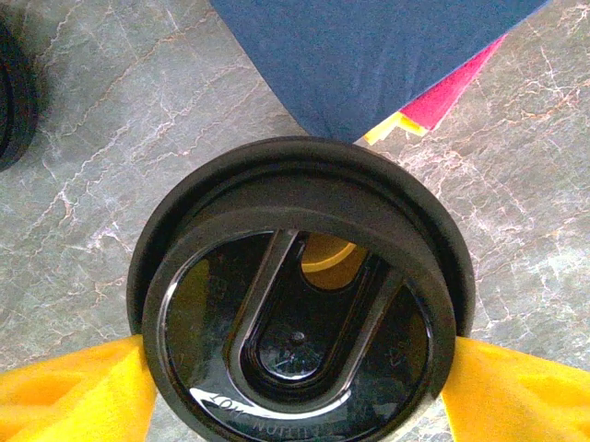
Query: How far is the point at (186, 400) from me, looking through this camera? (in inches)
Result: 3.6 inches
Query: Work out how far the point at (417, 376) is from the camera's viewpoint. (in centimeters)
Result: 8.4 centimeters
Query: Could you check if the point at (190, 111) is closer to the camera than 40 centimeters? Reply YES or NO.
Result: YES
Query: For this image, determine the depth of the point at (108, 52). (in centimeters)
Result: 17.8 centimeters
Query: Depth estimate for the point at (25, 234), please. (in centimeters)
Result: 20.8 centimeters
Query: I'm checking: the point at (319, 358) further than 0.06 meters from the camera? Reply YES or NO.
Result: YES
